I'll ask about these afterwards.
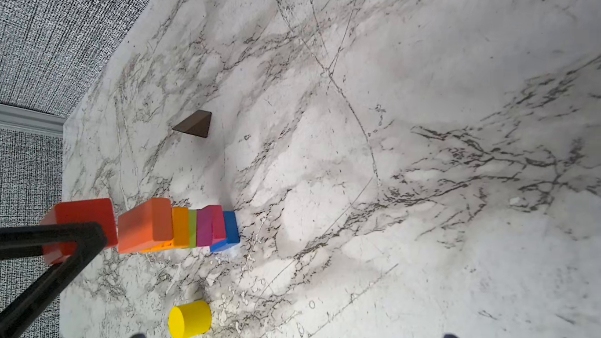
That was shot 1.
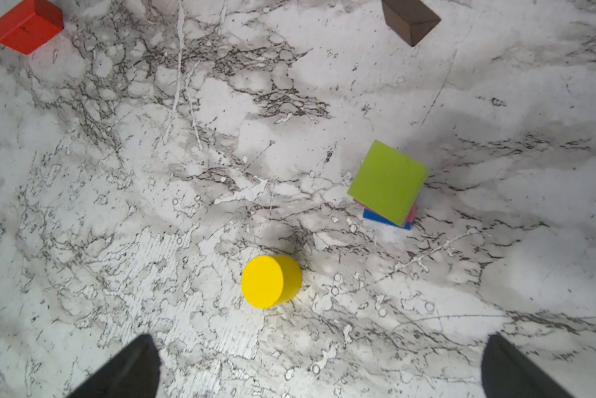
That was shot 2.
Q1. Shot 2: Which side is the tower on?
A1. right

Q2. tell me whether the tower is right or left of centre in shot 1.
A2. left

